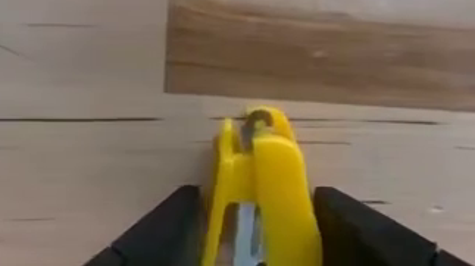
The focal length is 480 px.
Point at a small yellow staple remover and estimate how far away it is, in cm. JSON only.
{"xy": [261, 182], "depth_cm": 8.9}
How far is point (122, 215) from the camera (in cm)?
11.5
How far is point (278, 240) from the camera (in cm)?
9.0
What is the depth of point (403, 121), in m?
0.111
